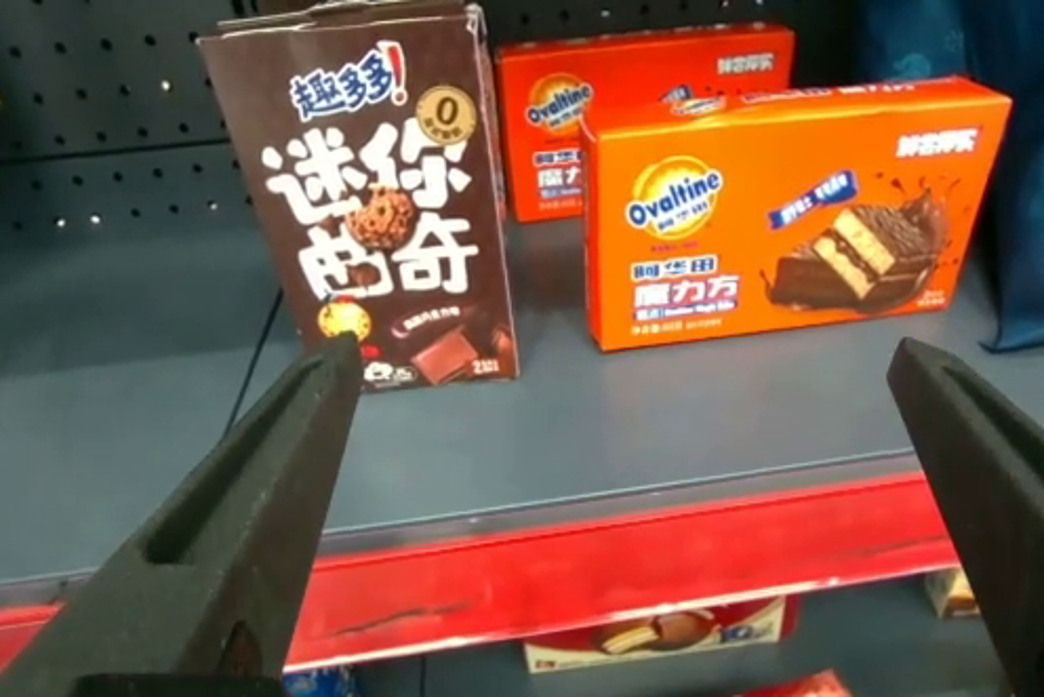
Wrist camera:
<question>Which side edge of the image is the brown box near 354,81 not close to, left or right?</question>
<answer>right</answer>
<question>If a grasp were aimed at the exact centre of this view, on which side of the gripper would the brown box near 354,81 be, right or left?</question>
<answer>left</answer>
